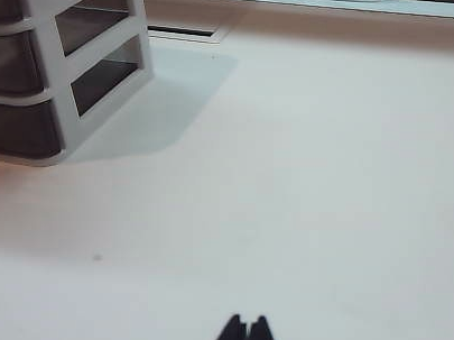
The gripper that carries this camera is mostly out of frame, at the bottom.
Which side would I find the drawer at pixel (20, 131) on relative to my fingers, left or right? The answer is left.
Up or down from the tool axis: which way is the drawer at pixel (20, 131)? The gripper should go down.
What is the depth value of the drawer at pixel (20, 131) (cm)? 35.5 cm or so.
